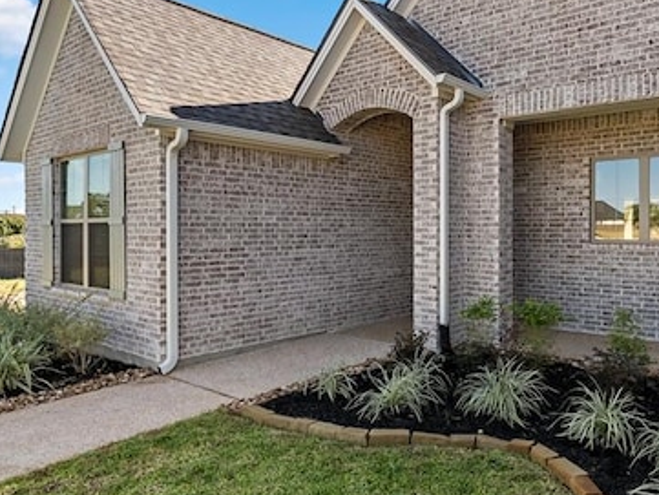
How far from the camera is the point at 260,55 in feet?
35.0

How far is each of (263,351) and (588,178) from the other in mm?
5816

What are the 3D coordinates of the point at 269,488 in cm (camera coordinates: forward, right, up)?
(400, -40, -170)

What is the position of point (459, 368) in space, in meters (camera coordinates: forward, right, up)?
(6.55, 1.61, -1.47)

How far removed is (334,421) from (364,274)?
4736 millimetres

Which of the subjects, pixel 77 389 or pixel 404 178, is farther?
pixel 404 178

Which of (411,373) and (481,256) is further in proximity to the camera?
(481,256)

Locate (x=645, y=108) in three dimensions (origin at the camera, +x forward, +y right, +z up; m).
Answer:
(7.21, 4.59, 2.01)

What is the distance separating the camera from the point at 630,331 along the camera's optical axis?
5.68 m

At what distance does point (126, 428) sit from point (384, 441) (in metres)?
2.50

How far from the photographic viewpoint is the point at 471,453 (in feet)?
14.5

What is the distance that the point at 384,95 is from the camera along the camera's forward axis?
8.05 m

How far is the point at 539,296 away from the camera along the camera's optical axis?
8.96m

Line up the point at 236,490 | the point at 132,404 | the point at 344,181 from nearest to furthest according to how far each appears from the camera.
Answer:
the point at 236,490 < the point at 132,404 < the point at 344,181

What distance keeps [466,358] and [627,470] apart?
2644mm

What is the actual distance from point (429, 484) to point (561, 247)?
5984 millimetres

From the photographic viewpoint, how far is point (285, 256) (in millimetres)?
8556

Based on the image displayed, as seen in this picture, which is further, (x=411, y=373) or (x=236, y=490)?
(x=411, y=373)

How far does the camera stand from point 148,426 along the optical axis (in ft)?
18.0

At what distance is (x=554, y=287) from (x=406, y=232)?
3.04 meters

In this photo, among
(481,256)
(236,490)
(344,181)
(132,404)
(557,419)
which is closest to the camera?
(236,490)

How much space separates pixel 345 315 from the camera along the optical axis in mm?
9502

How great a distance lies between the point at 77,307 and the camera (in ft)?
27.7
